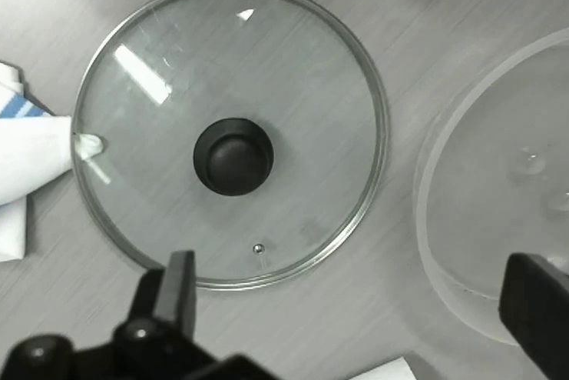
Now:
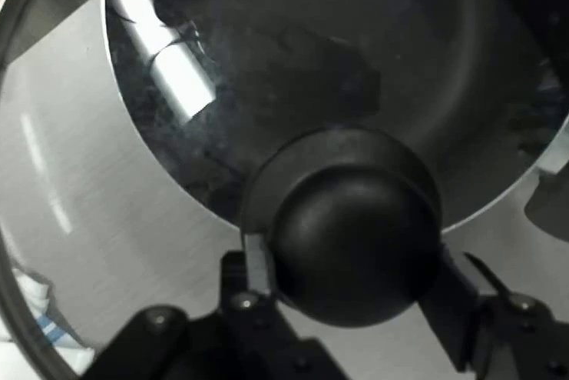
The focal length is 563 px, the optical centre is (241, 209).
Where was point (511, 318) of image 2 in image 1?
on the gripper
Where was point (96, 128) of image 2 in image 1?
out of view
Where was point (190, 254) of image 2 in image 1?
[146, 6]
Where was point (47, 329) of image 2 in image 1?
[27, 112]
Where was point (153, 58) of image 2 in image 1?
out of view
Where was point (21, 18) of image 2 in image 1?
out of view
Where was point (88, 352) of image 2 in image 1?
[73, 125]
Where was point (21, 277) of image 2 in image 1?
out of view
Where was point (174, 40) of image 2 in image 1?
out of view
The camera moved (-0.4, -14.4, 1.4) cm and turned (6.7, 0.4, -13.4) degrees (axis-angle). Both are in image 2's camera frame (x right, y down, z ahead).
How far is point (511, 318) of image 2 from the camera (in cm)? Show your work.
In image 1: it moves with the camera, so can't triangulate
Depth: about 12.1 cm
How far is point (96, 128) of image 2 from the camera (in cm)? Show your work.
In image 1: out of view, so can't triangulate
Depth: about 38.9 cm
